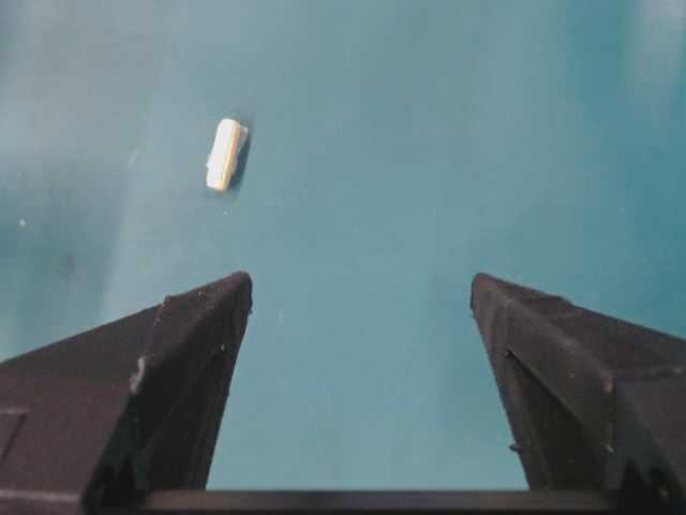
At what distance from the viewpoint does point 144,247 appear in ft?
0.786

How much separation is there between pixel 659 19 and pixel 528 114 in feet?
0.191

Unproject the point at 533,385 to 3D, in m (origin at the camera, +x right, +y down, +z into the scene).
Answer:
(0.035, 0.022, 0.127)

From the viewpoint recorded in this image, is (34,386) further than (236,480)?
No

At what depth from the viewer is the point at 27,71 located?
0.794 feet

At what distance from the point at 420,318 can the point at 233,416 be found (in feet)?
0.237

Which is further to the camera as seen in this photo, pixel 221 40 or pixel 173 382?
pixel 221 40

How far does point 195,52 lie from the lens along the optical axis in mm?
243

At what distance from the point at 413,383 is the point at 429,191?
0.217ft

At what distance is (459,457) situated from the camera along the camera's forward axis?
0.236 meters

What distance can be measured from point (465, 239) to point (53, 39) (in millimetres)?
160

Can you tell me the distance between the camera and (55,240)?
0.785 ft

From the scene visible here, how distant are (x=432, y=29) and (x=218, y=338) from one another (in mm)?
159

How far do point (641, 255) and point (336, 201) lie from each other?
0.353 feet

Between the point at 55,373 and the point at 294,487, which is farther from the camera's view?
the point at 294,487

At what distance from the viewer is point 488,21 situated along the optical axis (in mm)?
245

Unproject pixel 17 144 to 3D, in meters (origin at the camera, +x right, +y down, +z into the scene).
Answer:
(-0.111, -0.042, 0.241)

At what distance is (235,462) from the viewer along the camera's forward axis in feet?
0.773

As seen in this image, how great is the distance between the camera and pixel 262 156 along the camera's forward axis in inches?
9.52

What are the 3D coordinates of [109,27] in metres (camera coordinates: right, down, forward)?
(-0.080, -0.083, 0.243)

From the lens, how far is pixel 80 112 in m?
0.242
